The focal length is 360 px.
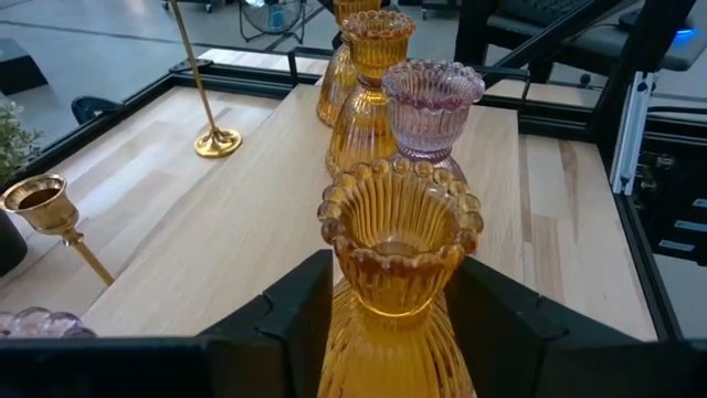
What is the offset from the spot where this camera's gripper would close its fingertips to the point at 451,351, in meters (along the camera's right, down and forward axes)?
(0.021, 0.030, 0.008)

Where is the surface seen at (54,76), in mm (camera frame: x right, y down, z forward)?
(-2301, -956, 2695)

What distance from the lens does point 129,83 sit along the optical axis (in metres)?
2.614

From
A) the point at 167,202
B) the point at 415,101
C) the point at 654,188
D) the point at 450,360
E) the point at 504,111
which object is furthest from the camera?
the point at 654,188

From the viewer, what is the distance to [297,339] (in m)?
0.066

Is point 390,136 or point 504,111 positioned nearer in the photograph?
point 390,136

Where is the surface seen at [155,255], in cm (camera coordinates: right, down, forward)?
(-10.5, 2.8, 18.5)

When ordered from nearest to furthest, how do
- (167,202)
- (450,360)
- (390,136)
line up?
(450,360) < (390,136) < (167,202)

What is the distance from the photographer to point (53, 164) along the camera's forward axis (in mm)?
492

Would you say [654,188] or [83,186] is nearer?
[83,186]

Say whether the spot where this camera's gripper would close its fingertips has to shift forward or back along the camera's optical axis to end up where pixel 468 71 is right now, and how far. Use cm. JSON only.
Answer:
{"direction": "forward", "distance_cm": 3.5}

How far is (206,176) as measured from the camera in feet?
1.557

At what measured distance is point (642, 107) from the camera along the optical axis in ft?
1.455

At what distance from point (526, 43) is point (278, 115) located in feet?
1.182

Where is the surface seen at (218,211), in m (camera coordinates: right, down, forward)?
(-0.081, 0.005, 0.209)

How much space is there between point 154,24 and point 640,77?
4223 millimetres

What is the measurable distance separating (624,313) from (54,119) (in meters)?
2.945

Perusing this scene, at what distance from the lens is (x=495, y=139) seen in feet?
0.879

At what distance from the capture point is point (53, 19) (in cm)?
362.9

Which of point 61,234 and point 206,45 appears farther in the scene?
point 206,45

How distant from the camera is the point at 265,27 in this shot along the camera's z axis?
126.67 inches

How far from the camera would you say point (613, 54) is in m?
0.622

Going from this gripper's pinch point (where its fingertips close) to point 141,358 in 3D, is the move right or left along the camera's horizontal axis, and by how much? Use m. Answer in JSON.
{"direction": "left", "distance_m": 0.032}

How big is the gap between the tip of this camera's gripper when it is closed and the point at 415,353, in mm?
31

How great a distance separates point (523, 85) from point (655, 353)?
2.200 ft

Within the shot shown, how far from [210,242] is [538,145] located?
48.5 centimetres

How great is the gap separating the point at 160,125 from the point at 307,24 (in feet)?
10.835
